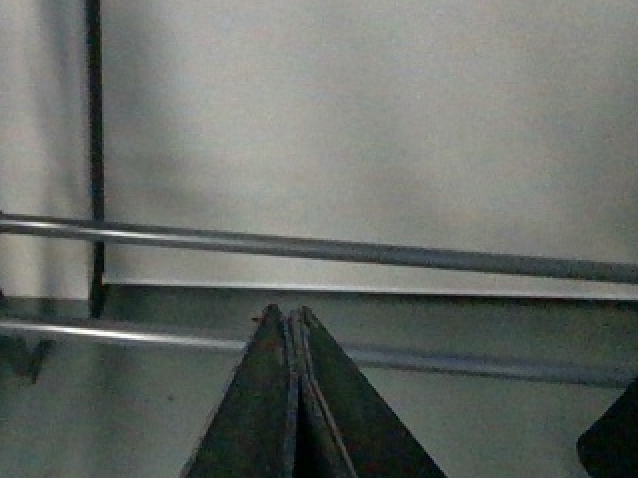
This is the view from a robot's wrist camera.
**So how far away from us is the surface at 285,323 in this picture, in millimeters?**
Close to 96 mm.

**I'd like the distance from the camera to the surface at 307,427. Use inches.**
That's 3.2 in.

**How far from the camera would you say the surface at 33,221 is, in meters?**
About 0.945 m.

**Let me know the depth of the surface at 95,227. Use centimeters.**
The camera is 95.5 cm from the surface at 95,227.

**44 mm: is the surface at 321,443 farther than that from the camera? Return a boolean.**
True

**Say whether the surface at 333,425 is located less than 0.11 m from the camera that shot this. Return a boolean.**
True

